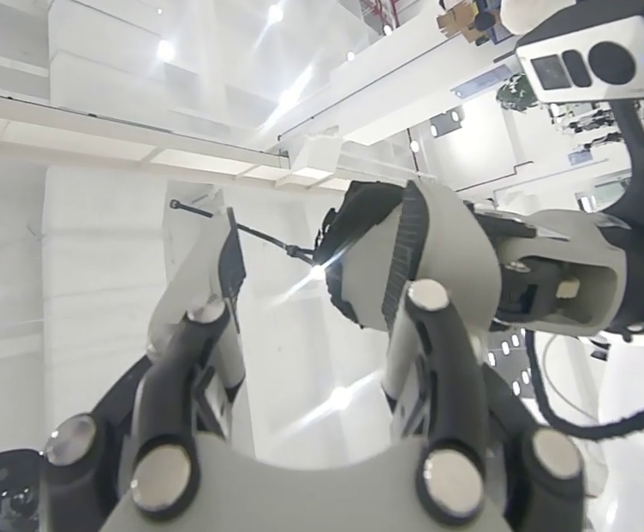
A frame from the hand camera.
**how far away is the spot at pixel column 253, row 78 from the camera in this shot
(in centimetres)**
About 487.6 cm

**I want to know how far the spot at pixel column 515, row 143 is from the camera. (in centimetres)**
About 626.6 cm

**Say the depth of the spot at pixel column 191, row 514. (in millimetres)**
About 65 mm

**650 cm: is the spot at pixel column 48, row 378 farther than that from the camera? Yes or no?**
No

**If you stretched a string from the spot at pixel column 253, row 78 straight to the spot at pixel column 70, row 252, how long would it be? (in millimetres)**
About 3348 mm

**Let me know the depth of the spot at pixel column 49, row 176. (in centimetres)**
About 277.6 cm

